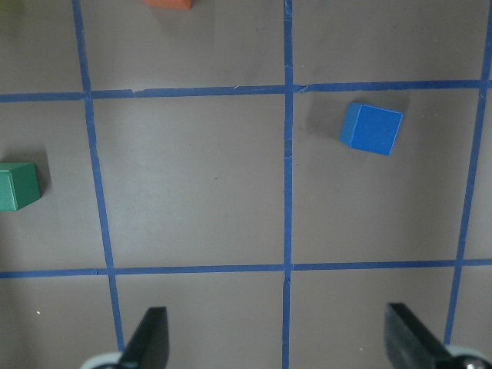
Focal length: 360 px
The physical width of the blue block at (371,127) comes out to 63 millimetres.
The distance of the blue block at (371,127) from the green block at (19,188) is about 418 millimetres.
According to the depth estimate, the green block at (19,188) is 428 millimetres from the camera.
